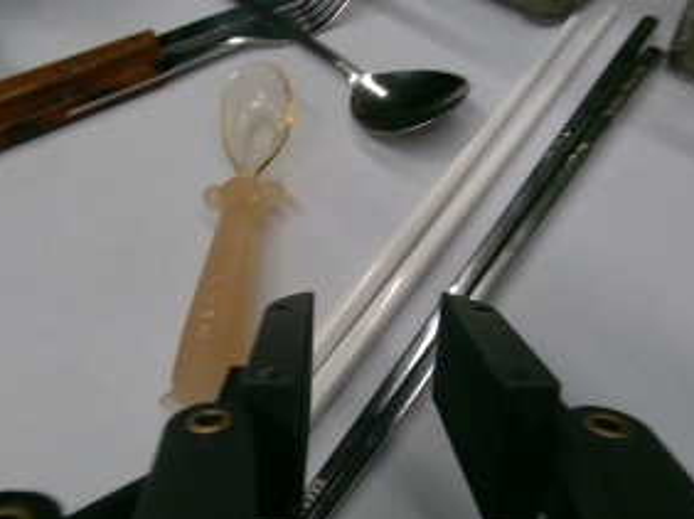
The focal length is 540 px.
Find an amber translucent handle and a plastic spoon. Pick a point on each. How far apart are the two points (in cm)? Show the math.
Amber translucent handle: at (220, 323), depth ≈ 14.4 cm
Plastic spoon: at (259, 97), depth ≈ 20.8 cm
Gap across the image ≈ 8.5 cm
Depth gap = 20.8 - 14.4 = 6.4 cm
Total distance = √(gap across the image² + depth gap²) = √(8.5² + 6.4²) = 10.6 cm
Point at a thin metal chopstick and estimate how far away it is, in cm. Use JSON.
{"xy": [569, 151], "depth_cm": 17.3}
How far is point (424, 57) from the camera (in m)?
0.209
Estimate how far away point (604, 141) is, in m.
0.174
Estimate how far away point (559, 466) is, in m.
0.061
